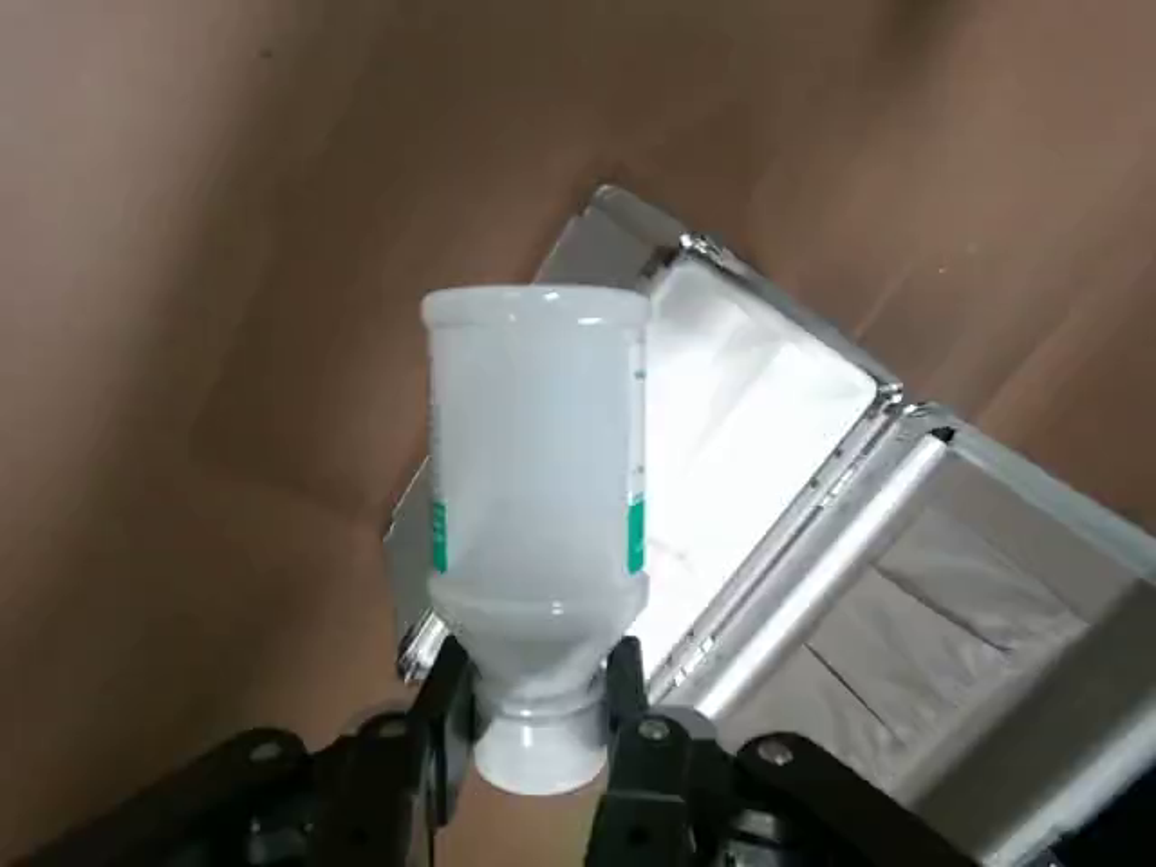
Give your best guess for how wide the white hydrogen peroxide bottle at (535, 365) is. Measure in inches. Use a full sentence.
A grasp on the white hydrogen peroxide bottle at (535, 365) requires a jaw opening of about 1.6 in.

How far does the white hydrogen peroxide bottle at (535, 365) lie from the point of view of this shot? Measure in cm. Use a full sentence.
Seen from the camera, the white hydrogen peroxide bottle at (535, 365) lies at a depth of 12.0 cm.

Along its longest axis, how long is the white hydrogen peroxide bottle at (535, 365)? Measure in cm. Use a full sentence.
At its longest, the white hydrogen peroxide bottle at (535, 365) measures roughly 9.6 cm.

